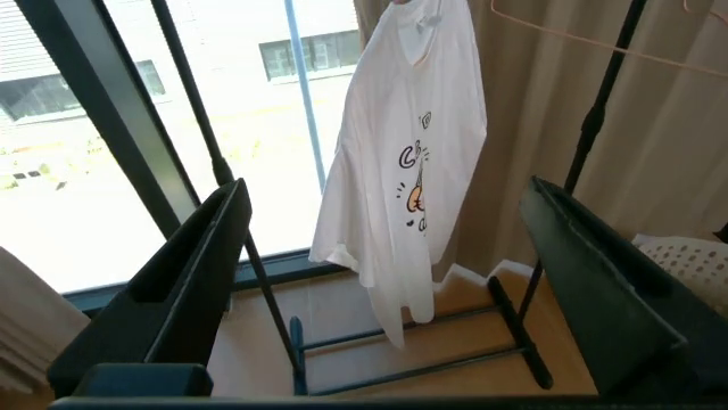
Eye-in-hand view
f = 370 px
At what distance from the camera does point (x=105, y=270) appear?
about 1.452 m

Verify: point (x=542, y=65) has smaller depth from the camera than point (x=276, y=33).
yes

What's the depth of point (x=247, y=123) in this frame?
about 1.146 m

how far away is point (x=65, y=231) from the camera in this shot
about 1.301 m

